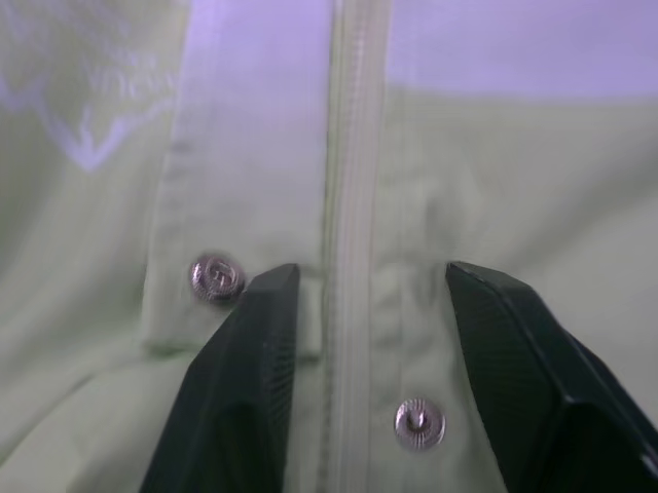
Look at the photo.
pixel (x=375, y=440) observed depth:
8 centimeters
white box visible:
No
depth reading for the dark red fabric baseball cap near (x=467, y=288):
Dark red fabric baseball cap not found
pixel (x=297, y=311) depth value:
10 centimeters
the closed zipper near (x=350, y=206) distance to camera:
11 centimeters
